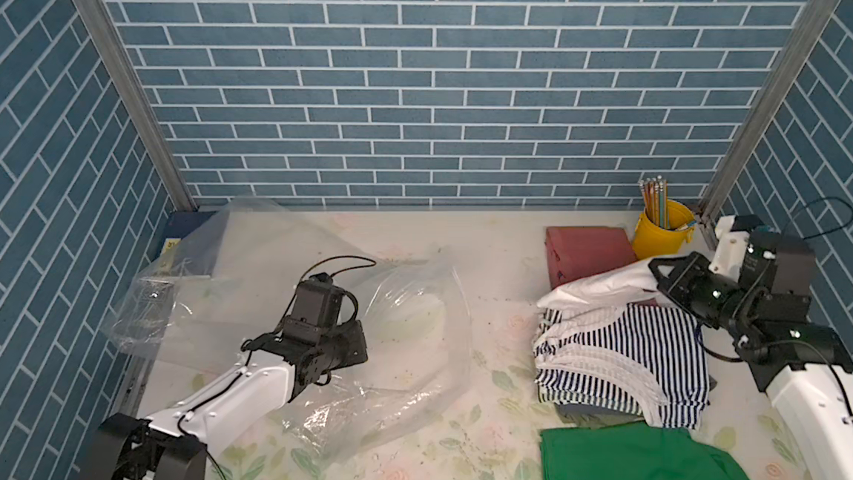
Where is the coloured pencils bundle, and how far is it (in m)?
(654, 189), 1.043 m
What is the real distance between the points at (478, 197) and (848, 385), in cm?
83.2
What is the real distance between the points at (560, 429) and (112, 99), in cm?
98.6
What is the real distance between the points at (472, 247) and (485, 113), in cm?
27.8
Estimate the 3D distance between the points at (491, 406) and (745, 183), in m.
0.726
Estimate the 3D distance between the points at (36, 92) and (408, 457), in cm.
79.3
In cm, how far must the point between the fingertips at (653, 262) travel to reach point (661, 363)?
21.3
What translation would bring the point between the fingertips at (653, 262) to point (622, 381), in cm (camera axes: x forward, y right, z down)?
10.0, -0.8, 19.5
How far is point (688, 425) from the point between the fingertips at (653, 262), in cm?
27.5
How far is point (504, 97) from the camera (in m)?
1.048
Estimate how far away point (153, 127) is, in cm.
106.8
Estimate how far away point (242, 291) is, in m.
1.094
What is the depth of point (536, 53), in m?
0.977
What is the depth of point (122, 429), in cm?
45.7
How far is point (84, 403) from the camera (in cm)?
89.1
